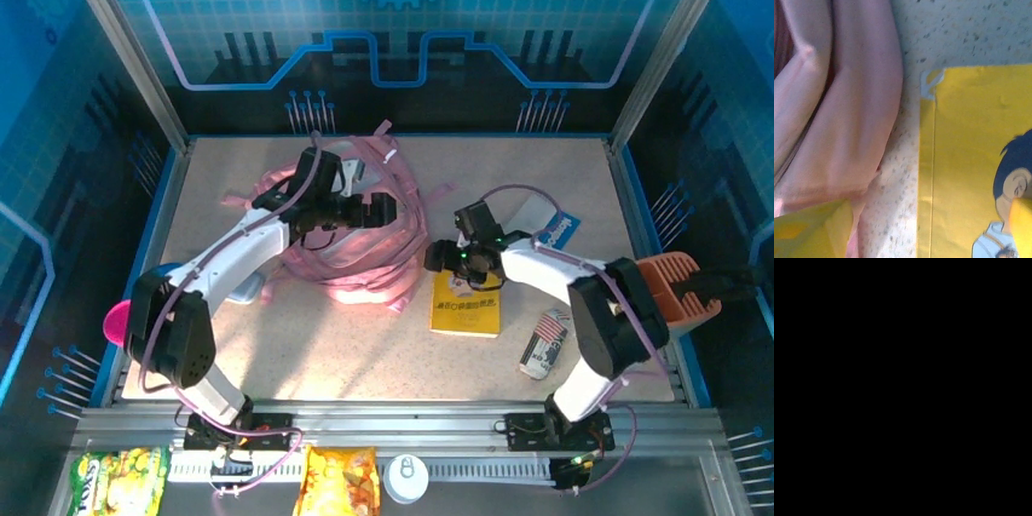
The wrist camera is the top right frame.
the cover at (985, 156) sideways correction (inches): 1 to the right
